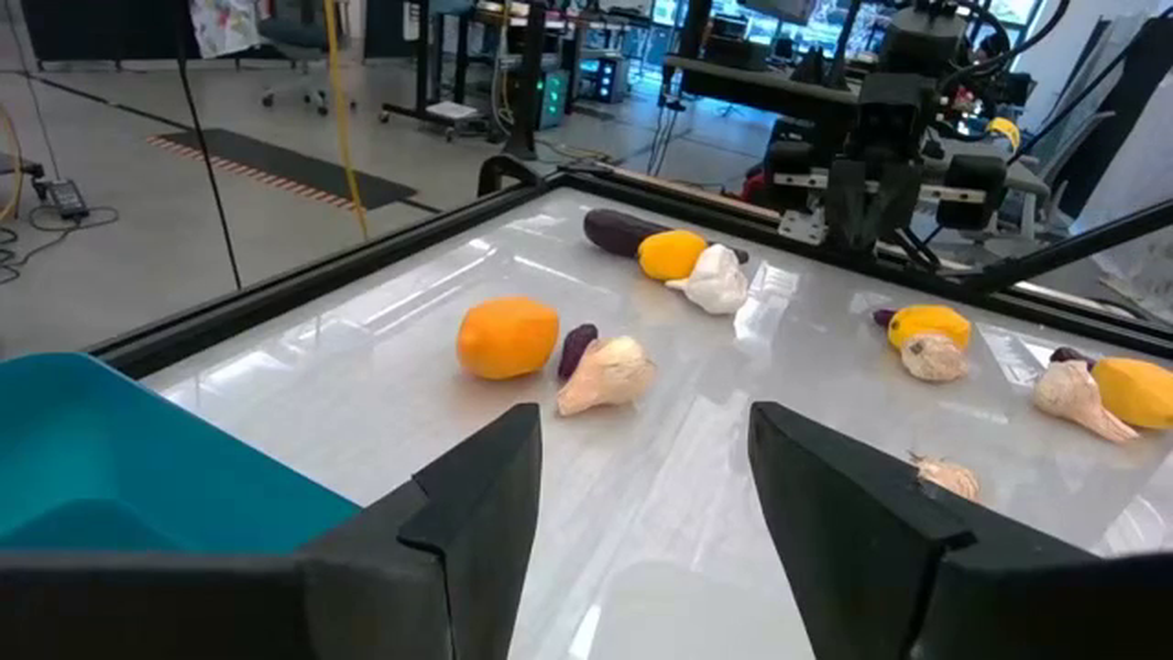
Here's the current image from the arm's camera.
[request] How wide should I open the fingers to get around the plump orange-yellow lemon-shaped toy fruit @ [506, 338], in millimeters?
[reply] 65mm
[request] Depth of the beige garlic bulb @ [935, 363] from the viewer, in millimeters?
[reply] 468mm
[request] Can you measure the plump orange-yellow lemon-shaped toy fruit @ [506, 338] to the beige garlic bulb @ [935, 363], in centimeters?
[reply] 34.3cm
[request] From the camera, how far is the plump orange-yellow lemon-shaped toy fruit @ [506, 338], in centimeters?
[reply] 35.7cm
